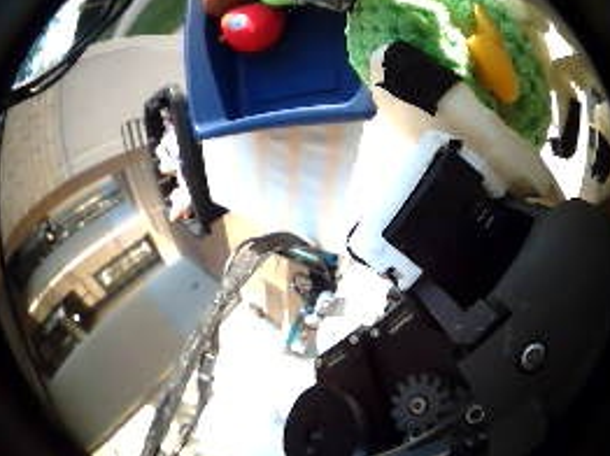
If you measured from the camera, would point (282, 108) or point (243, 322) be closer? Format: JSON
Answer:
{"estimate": "point (282, 108)"}
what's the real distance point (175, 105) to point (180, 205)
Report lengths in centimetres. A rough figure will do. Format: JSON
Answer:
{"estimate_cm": 39}
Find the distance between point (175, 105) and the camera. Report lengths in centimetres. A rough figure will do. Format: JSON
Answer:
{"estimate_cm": 33}
